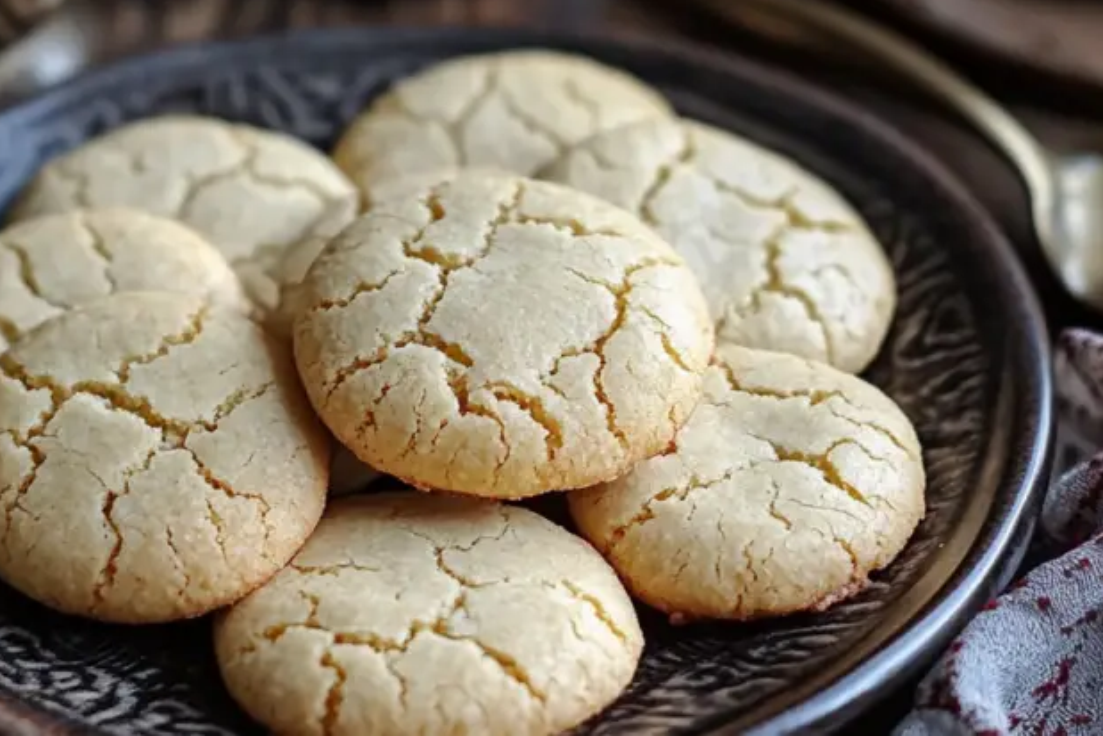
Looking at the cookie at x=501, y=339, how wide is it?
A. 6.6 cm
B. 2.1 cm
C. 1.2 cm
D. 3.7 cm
A. 6.6 cm
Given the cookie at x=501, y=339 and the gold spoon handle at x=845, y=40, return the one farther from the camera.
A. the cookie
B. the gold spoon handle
B. the gold spoon handle
